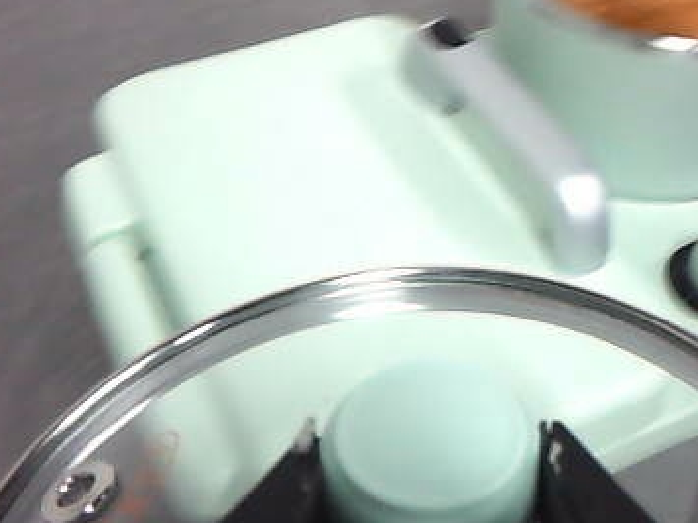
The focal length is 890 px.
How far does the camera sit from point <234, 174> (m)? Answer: 0.383
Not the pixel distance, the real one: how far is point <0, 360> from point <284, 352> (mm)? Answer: 277
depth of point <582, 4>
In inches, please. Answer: 15.8
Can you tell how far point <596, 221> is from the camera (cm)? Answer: 32.5
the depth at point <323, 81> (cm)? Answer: 42.5
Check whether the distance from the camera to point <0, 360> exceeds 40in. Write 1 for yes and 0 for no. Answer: 0
